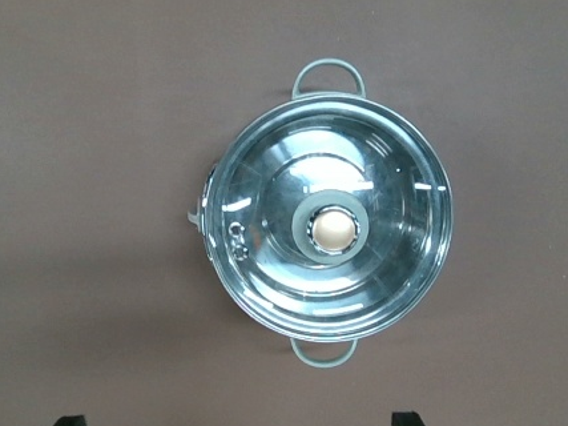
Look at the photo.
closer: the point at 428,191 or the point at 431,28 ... point at 428,191
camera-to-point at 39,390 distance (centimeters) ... 65
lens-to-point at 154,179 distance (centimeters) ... 62
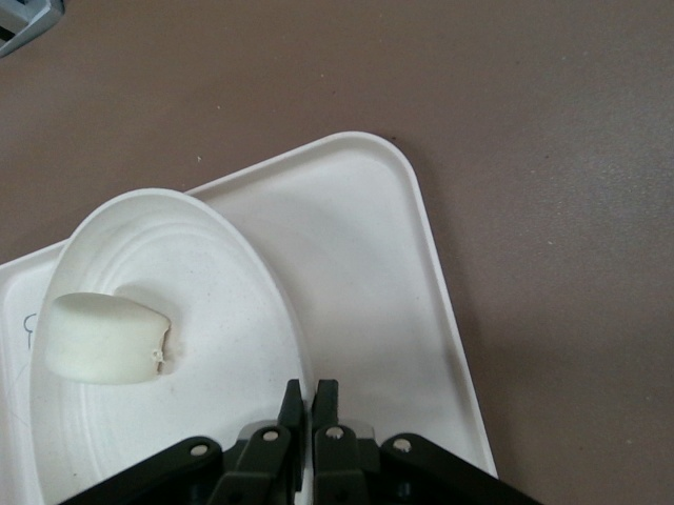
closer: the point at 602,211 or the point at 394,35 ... point at 602,211
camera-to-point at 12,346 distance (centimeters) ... 27
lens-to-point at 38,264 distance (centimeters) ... 26
